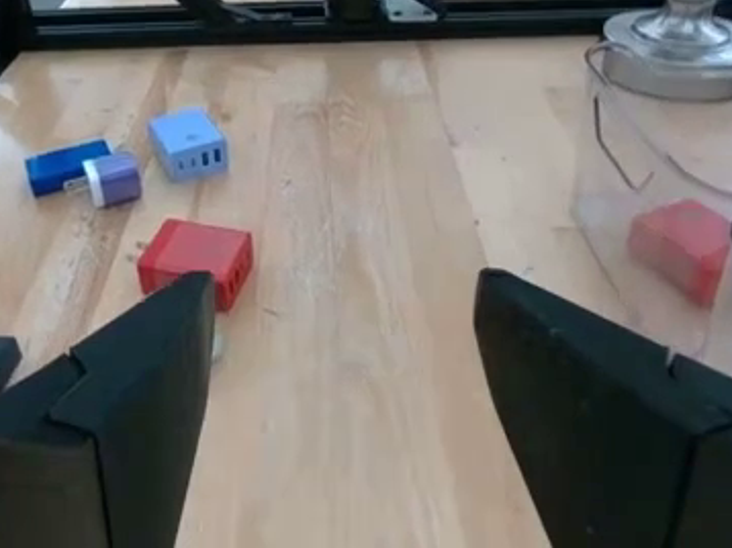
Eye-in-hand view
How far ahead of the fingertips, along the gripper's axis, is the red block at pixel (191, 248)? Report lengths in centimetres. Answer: The red block at pixel (191, 248) is 25.2 cm ahead.
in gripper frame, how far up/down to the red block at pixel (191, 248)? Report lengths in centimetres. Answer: The gripper's vertical error to the red block at pixel (191, 248), expressed in its own frame, is 11.7 cm down.
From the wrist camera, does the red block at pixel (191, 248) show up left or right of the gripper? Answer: Easy: left.
